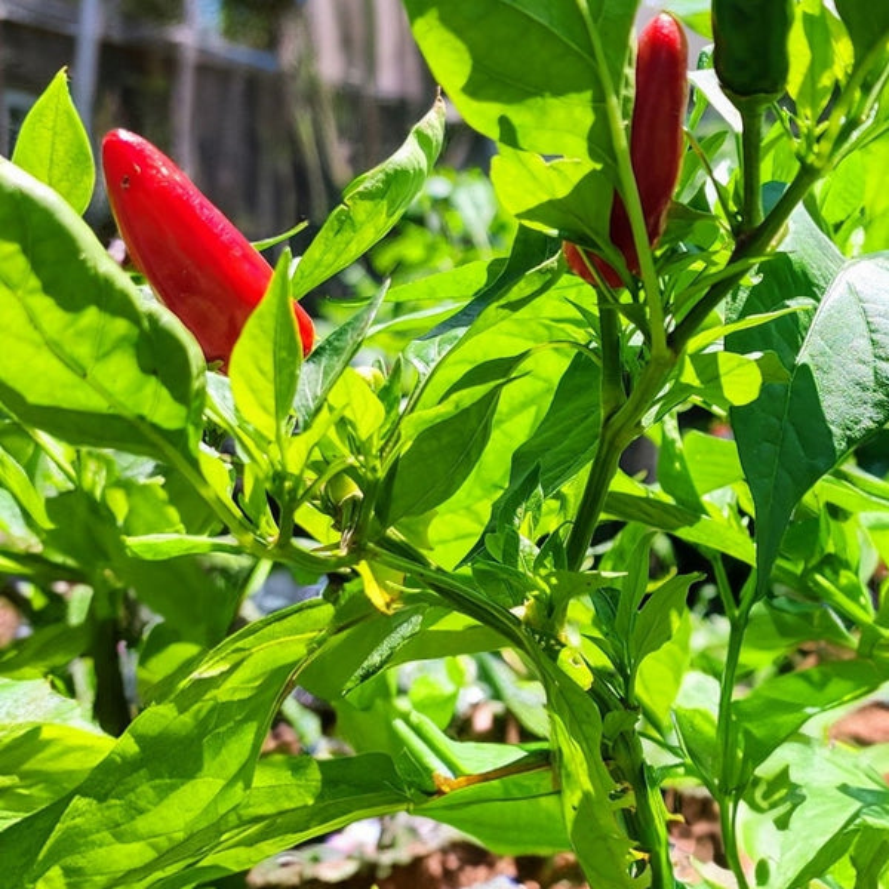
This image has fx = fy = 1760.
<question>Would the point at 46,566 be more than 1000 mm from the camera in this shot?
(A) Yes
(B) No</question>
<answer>(B) No</answer>
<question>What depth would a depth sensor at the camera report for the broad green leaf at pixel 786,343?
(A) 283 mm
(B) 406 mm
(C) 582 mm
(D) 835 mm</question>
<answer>(B) 406 mm</answer>
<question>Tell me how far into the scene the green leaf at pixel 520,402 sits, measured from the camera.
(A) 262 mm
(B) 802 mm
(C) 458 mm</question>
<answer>(C) 458 mm</answer>
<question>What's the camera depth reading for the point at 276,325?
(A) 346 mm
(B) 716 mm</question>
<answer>(A) 346 mm</answer>
